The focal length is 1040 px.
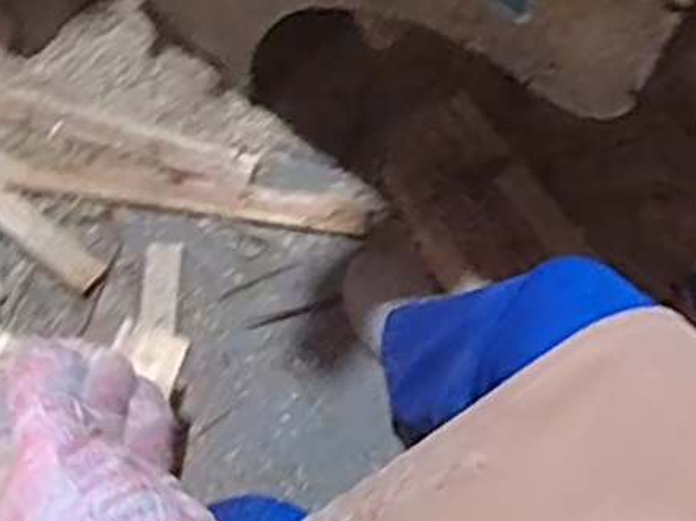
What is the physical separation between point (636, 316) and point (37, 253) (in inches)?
27.68

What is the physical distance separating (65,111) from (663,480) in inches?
33.39

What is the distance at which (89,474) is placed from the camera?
375 millimetres

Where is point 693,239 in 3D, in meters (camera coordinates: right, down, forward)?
(0.381, -0.024, 1.186)

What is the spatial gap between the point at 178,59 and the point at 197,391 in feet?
1.366

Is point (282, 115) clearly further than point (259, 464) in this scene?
Yes

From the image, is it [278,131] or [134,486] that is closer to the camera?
[134,486]

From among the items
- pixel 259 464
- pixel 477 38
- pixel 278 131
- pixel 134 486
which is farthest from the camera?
pixel 278 131

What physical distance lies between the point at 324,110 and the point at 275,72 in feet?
0.240

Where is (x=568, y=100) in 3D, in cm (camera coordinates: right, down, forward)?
(16.5, -12.1, 80.2)

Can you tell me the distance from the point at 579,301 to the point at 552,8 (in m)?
0.207

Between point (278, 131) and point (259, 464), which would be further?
point (278, 131)

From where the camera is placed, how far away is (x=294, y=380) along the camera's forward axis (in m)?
1.121

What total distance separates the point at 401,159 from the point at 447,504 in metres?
0.647

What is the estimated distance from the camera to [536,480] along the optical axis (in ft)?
2.109

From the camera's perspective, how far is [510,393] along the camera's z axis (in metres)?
0.669

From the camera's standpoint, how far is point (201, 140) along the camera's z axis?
47.74 inches

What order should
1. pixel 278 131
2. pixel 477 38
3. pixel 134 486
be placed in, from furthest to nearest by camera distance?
pixel 278 131 > pixel 477 38 > pixel 134 486

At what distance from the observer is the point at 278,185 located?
3.961ft

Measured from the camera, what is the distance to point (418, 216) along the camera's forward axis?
1187mm

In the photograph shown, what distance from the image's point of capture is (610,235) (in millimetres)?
1198

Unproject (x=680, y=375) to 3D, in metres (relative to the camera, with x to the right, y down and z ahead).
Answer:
(0.203, 0.071, 0.654)

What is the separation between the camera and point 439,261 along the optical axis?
1.177 meters
